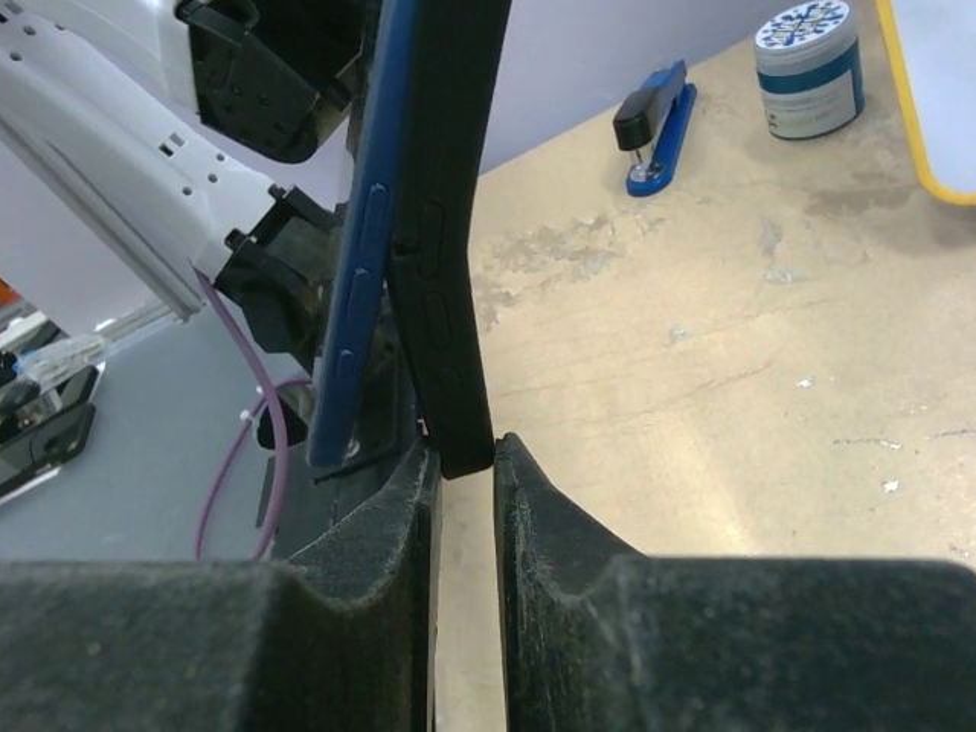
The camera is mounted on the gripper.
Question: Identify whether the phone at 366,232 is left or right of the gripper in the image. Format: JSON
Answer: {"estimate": "left"}

